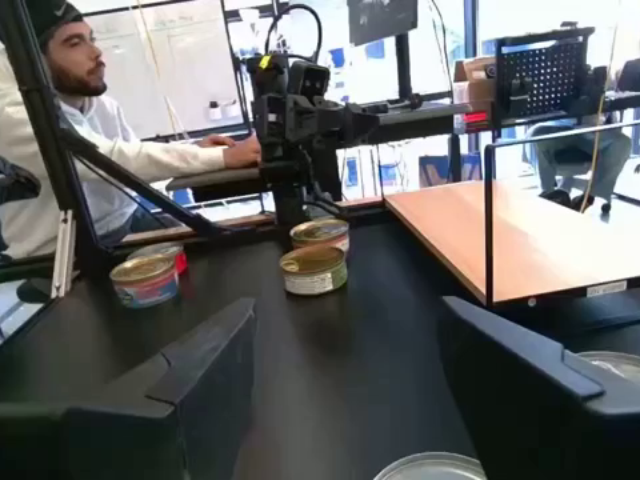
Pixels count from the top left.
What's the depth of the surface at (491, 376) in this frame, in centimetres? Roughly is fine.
Approximately 8 cm.

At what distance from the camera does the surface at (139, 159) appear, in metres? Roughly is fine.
It's about 0.77 m away.

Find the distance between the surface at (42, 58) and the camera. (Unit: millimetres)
About 635 mm.

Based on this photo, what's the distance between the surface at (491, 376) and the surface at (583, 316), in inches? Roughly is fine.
I'd say 16 in.

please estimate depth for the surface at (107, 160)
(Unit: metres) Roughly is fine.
It's roughly 0.67 m from the lens.

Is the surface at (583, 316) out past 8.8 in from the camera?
Yes.

